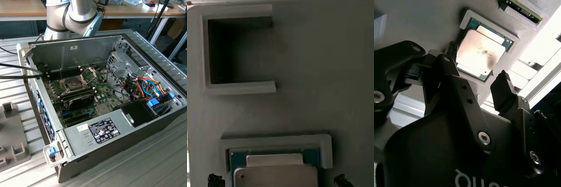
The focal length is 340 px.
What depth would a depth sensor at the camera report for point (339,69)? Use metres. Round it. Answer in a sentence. Point (339,69) sits 0.19m from the camera.
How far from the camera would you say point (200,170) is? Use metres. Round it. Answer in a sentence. The depth of point (200,170) is 0.19m.
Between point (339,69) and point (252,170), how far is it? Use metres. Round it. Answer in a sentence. The estimated distance from point (339,69) to point (252,170) is 0.07m.
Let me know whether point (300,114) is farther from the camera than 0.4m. No
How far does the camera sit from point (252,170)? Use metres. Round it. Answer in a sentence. The distance from the camera to point (252,170) is 0.17m.
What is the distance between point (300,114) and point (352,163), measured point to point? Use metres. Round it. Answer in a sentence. Measured in 3D, the distance from point (300,114) to point (352,163) is 0.04m.
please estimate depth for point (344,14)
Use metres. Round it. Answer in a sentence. Point (344,14) is at a depth of 0.19m.
